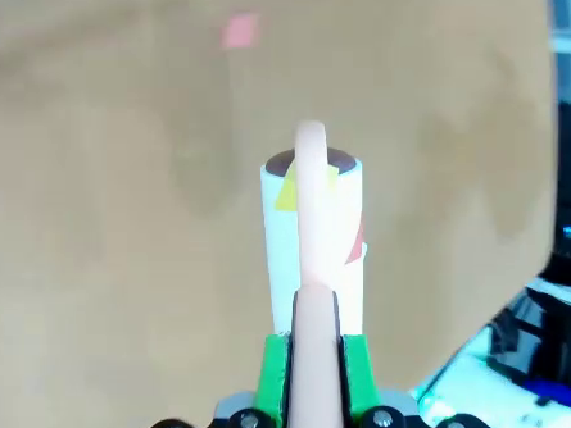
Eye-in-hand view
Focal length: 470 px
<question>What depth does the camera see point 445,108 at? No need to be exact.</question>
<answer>46 cm.</answer>
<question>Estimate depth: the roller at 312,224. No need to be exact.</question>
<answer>15 cm.</answer>
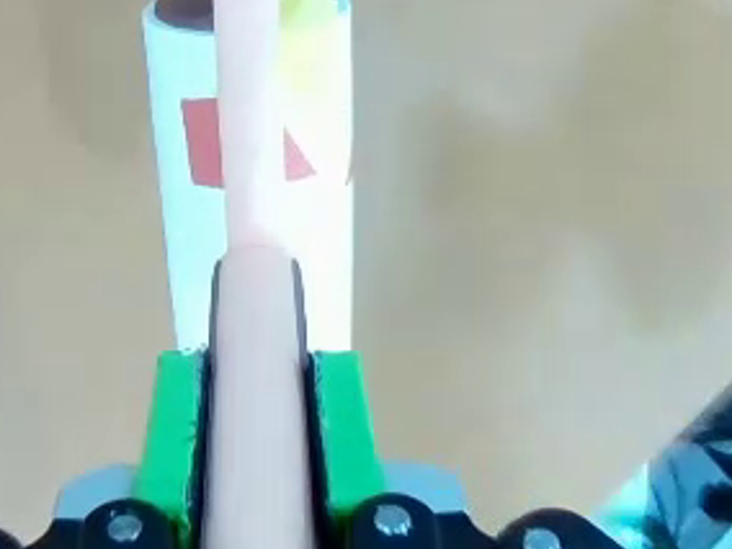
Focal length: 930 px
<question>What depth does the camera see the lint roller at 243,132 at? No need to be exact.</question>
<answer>15 cm.</answer>
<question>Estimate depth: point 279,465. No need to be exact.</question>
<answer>12 cm.</answer>
